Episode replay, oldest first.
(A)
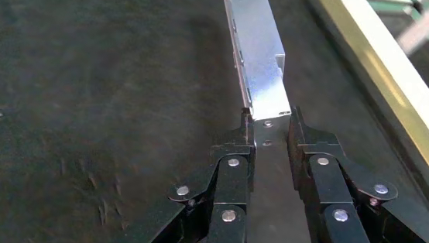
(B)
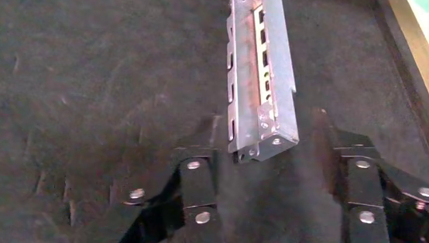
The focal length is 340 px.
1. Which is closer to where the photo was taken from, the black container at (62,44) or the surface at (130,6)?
The black container at (62,44).
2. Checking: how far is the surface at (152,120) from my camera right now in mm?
158 millimeters.
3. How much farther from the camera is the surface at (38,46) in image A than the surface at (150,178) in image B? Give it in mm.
90 millimeters.
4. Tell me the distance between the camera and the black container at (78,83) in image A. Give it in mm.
199 millimeters.
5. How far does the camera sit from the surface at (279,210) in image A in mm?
215 millimeters.
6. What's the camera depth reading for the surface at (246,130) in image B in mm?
158 millimeters.
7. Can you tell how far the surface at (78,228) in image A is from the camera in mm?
160 millimeters.
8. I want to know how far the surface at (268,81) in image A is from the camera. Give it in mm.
167 millimeters.
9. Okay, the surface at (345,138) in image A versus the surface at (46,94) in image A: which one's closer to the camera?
The surface at (46,94) in image A.
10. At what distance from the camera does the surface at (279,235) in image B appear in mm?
164 millimeters.
